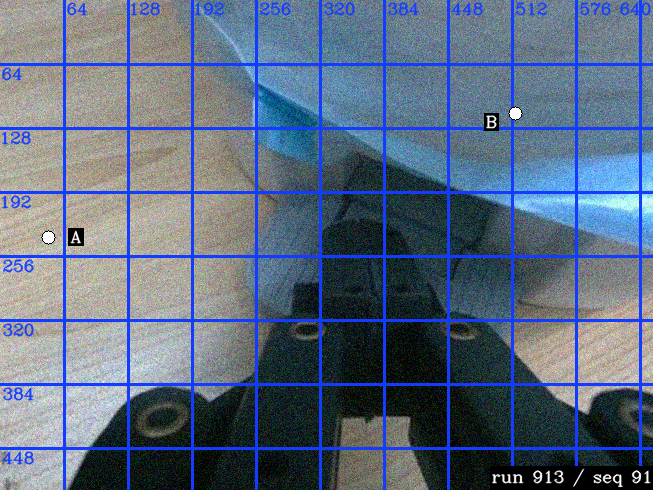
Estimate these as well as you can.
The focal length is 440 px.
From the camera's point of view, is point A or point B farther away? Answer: Farther: point A
